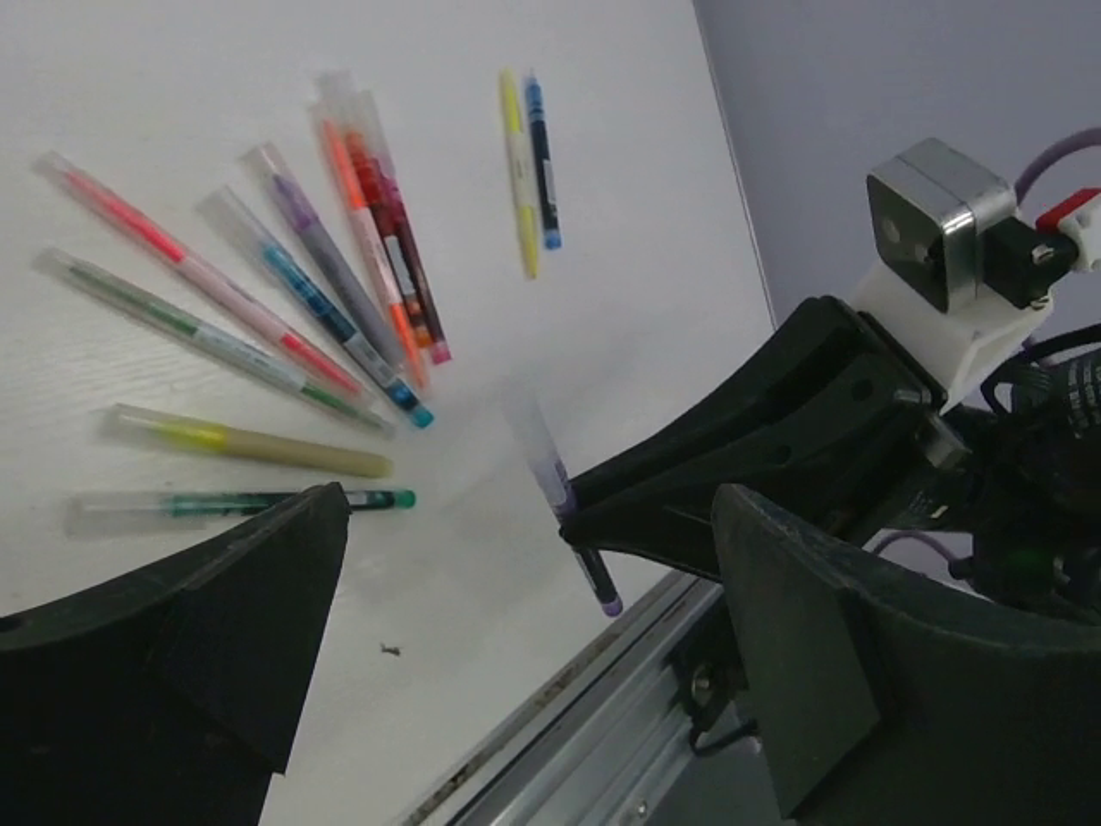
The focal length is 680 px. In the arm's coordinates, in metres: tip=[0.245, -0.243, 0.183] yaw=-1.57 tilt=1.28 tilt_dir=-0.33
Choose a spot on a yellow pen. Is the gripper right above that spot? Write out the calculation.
Yellow pen: at (518, 145)
Where the gripper would land: (217, 538)
Offset right in the image ~ 0.151 m
Offset up in the image ~ 0.252 m
Image right, in the arm's axes = (cos(yaw), sin(yaw)) = (cos(-1.57), sin(-1.57)) = (0.001, -1.000)
Image up, in the arm's axes = (-sin(yaw), cos(yaw)) = (1.000, 0.001)
Move = offset right * image right + offset up * image up = 0.151 * (0.001, -1.000) + 0.252 * (1.000, 0.001) = (0.252, -0.151) m
Target = tip + move = (0.245, -0.243) + (0.252, -0.151) = (0.497, -0.394) m
Distance to move = sqrt(0.252**2 + (-0.151)**2) = 0.294 m
Lined up (within 0.02 m)? 0.294 >= 0.02, so no
